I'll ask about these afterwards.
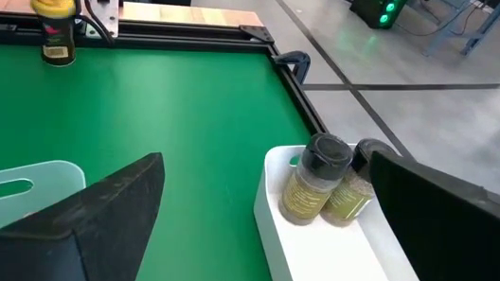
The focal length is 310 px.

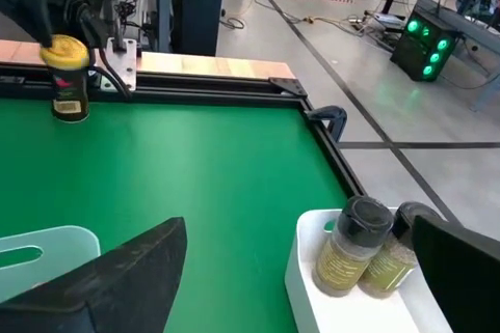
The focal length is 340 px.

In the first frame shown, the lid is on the right.
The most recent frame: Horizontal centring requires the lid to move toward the left.
